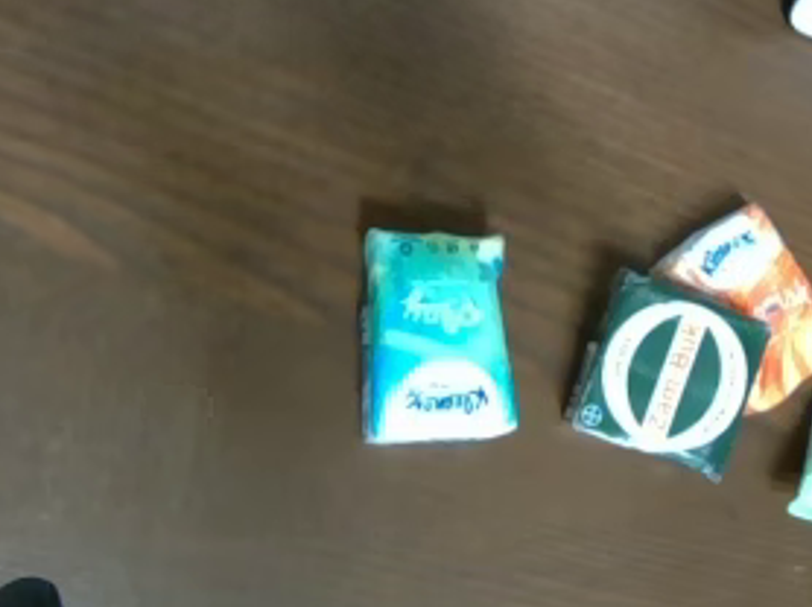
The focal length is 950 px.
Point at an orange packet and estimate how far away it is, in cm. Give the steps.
Position in the image: (731, 264)
Opposite edges: (704, 231), (802, 383)
Size in the image = √((802 − 704)² + (383 − 231)²) = 181 px
Physical size ≈ 7.4 cm
Depth = focal length × physical size ÷ size in the image = 950 × 7.4 ÷ 181 = 38.8 cm
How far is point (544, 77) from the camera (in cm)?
40.9
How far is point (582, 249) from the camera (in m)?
0.397
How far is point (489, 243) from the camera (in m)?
0.349
